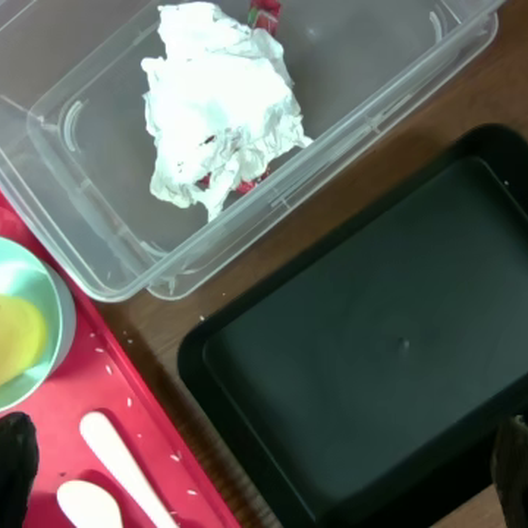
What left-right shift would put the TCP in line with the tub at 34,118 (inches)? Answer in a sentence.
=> To be in line with the tub at 34,118, the fingertips should slide 6.9 inches left.
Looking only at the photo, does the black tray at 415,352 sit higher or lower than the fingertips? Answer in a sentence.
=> The black tray at 415,352 is higher in the photo.
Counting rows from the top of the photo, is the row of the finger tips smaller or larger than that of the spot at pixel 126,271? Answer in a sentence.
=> The row number is larger for the finger tips.
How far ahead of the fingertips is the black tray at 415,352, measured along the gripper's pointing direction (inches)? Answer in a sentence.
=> The remaining forward travel before the fingers are even with the black tray at 415,352 is 8.3 inches.
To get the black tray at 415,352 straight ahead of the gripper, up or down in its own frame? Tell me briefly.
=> Shift down.
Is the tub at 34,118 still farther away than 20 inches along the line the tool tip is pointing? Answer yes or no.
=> no
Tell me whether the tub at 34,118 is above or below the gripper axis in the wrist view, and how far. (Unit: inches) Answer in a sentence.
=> Measured in the wrist cam image, the tub at 34,118's vertical distance from the end effector's aim line is 0.9 inches up.
